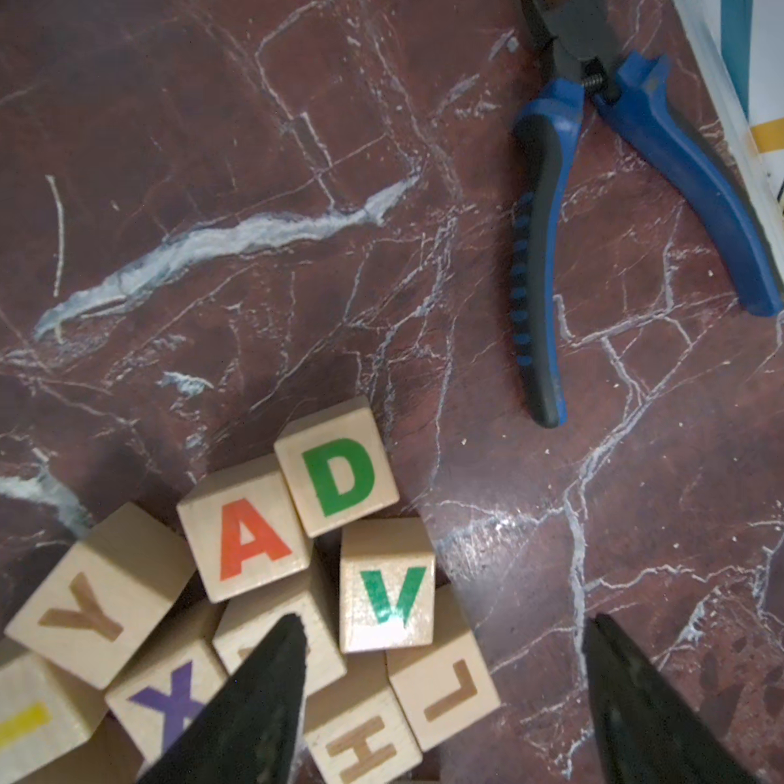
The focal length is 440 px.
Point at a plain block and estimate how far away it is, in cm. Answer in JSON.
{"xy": [121, 575], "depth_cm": 12.2}
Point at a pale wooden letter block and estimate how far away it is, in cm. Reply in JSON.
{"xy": [238, 515], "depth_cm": 12.7}
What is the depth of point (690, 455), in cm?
19.4
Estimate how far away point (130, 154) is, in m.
0.14
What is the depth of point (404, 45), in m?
0.15
